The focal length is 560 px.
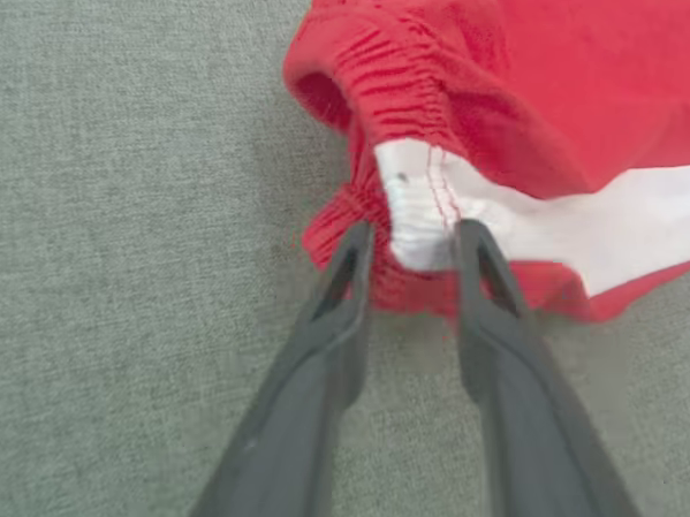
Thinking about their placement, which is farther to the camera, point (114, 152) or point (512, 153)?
point (114, 152)

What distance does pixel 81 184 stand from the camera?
16.5 cm

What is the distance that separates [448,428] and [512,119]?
0.292 feet

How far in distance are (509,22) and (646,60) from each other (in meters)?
0.05

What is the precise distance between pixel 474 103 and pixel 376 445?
0.09 meters

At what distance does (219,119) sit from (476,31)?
0.09 meters

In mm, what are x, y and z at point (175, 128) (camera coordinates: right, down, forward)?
(-52, -41, 179)

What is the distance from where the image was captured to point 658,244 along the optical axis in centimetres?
17.4

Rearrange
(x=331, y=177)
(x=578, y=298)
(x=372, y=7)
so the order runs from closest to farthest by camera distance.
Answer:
(x=372, y=7), (x=578, y=298), (x=331, y=177)

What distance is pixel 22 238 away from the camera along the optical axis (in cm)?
15.5

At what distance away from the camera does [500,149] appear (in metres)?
0.14

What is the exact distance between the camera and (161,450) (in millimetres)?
145

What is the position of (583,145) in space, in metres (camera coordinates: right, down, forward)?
(0.077, -0.036, 0.170)

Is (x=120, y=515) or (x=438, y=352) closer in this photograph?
(x=120, y=515)

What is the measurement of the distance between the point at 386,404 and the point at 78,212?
0.330 ft

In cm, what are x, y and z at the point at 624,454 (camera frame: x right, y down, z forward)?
(8.9, 6.2, 17.2)

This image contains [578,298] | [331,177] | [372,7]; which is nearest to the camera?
[372,7]

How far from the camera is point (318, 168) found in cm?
18.5

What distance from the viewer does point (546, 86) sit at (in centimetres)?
17.9

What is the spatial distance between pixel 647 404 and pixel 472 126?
0.387ft

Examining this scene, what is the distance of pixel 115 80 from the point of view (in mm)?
182

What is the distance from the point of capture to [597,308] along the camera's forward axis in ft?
0.53

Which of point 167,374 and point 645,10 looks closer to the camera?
point 167,374
